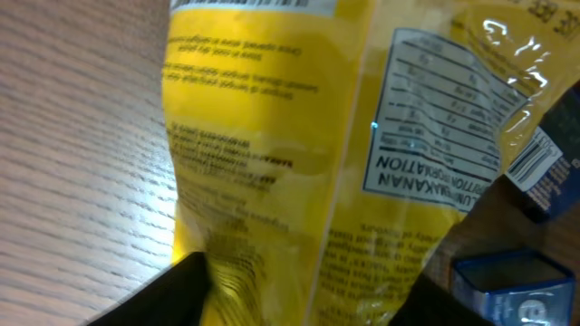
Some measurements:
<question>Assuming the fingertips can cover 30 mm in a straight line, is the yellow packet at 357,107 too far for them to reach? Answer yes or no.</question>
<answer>yes</answer>
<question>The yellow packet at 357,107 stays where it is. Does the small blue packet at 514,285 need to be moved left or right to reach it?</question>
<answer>left</answer>
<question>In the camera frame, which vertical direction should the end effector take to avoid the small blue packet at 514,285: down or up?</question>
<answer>up</answer>
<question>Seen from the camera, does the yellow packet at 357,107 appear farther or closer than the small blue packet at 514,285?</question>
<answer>closer</answer>
